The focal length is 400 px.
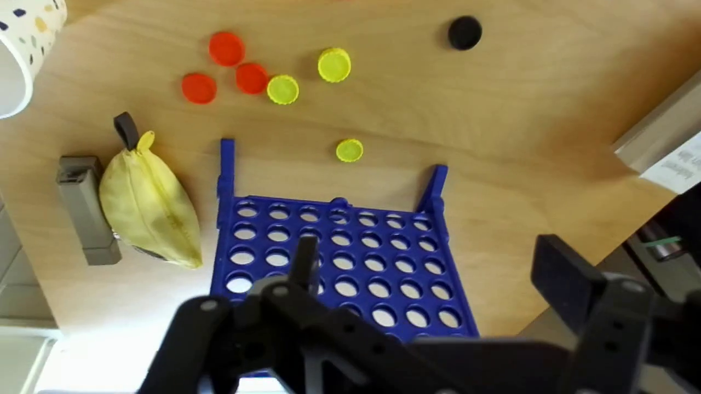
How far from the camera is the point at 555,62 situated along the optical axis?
42.5 centimetres

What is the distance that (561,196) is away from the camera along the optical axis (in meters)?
0.581

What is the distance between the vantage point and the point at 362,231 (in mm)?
471

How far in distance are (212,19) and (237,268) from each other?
0.765 feet

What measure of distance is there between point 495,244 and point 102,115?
1.866 ft

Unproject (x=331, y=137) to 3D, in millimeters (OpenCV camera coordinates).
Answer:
(-26, -74, 472)

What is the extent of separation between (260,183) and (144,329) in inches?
17.32

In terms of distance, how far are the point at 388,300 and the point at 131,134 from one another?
30.7cm

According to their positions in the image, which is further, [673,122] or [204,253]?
[204,253]

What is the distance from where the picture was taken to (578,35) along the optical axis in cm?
40.6

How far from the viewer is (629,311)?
0.098 m

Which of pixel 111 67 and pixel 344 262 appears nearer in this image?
pixel 111 67

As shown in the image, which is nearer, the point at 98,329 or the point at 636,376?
the point at 636,376

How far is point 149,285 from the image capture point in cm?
64.6

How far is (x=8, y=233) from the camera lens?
2.801ft

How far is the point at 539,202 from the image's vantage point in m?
0.586

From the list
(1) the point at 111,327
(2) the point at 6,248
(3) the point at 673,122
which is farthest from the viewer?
(2) the point at 6,248

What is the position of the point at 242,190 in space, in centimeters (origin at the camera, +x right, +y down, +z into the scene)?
(-14.3, -1.2, 51.9)

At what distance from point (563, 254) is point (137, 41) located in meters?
0.395

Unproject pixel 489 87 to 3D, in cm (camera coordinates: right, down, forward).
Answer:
(15.0, -12.3, 44.2)

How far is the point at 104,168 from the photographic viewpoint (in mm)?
470

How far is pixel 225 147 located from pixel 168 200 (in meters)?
0.094

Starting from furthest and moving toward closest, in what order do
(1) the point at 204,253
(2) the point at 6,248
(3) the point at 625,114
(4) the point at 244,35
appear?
1. (2) the point at 6,248
2. (1) the point at 204,253
3. (3) the point at 625,114
4. (4) the point at 244,35
